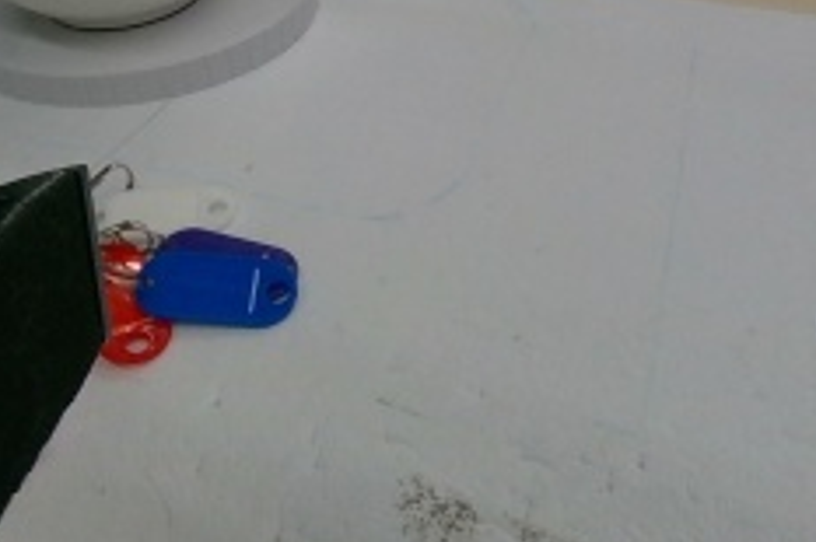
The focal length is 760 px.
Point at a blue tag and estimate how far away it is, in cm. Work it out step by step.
Pixel: (218, 277)
Endpoints: (142, 269), (295, 288)
Size in the image = √((295 − 142)² + (288 − 269)²) = 154 px
Real size ≈ 4.5 cm
Depth = focal length × real size ÷ size in the image = 760 × 4.5 ÷ 154 = 22.2 cm
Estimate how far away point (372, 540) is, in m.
0.171
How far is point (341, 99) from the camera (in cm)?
31.2
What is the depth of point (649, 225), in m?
0.248
